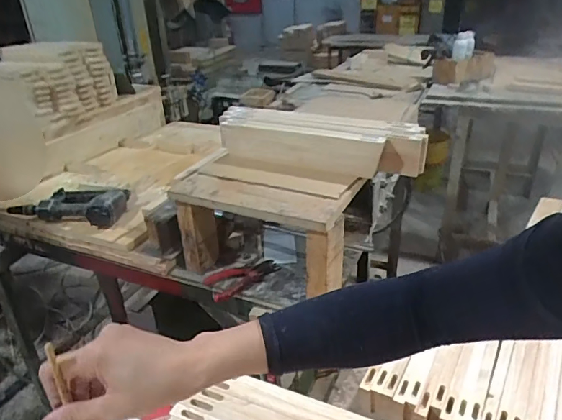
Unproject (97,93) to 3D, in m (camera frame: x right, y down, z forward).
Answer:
(-0.666, -0.423, 1.563)

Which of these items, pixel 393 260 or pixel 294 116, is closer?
pixel 294 116

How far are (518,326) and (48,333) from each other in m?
2.300

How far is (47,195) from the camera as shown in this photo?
47.50 inches

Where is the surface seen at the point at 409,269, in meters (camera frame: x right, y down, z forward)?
(0.752, 0.348, 2.515)

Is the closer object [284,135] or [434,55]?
[284,135]

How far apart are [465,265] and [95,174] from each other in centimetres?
129.0

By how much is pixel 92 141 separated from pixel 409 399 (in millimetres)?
1324

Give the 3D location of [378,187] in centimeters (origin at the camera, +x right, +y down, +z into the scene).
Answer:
(24.1, -5.6, 106.3)

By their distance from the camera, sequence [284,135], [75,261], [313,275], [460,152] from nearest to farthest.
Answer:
[313,275] < [284,135] < [75,261] < [460,152]

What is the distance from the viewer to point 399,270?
246.3 centimetres

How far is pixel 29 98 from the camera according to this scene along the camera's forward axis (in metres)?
1.424

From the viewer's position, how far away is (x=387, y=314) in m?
0.378

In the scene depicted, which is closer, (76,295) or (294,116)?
(294,116)

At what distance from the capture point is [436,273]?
0.387 metres

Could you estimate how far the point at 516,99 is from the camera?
2.364 metres

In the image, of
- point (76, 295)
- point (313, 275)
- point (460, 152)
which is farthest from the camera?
point (76, 295)

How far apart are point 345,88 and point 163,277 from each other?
65.56 inches

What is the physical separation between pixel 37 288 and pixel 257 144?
6.321 ft

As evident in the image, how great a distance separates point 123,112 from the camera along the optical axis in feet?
5.596

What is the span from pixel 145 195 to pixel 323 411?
32.56 inches

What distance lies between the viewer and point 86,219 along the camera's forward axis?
1084 mm

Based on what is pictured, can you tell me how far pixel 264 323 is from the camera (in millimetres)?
394
